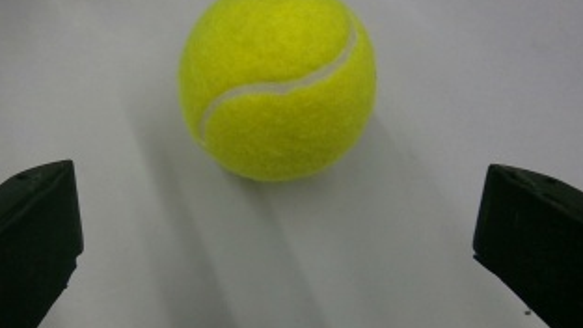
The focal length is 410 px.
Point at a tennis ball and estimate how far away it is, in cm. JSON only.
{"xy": [278, 75], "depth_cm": 10.8}
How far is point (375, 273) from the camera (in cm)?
15.1
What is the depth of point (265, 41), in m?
0.110
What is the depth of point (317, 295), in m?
0.146
